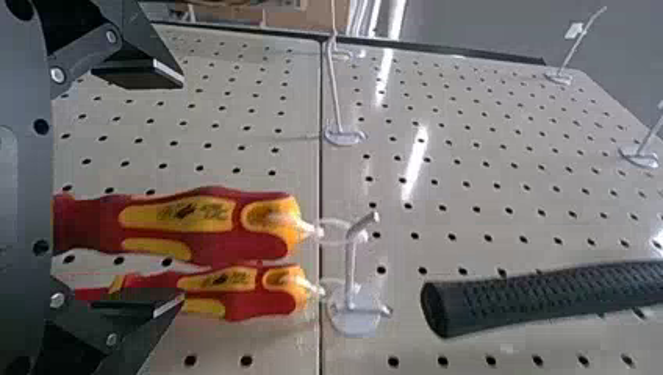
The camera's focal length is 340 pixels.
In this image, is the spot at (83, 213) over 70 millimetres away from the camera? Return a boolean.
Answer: true
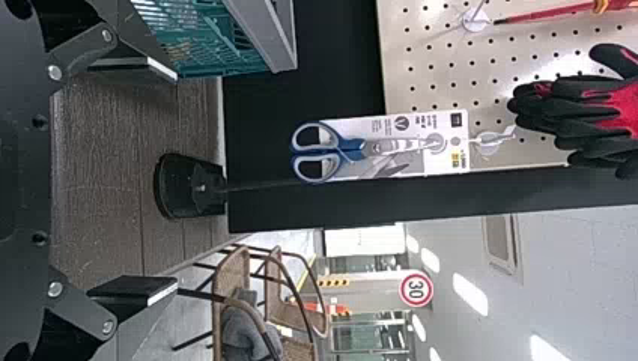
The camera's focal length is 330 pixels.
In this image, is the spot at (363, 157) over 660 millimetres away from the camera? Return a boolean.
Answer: false
